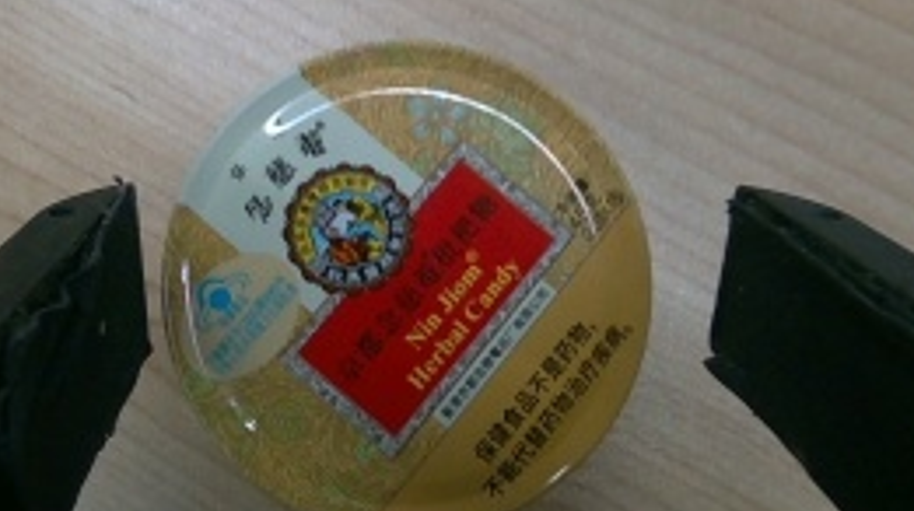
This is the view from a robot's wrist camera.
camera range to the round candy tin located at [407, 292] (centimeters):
10.5
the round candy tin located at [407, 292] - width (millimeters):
67
